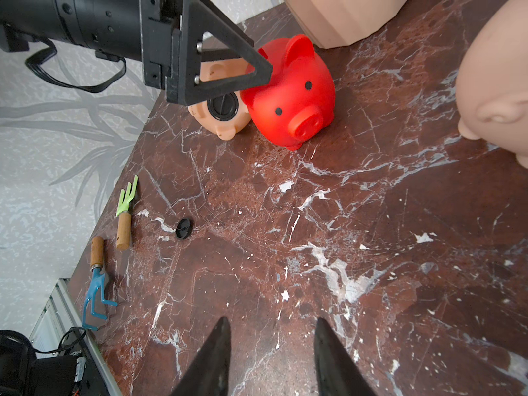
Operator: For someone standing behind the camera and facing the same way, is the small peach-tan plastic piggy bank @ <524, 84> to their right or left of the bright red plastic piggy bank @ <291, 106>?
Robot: right
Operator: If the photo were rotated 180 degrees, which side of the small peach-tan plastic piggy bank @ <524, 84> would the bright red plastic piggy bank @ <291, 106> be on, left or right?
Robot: right
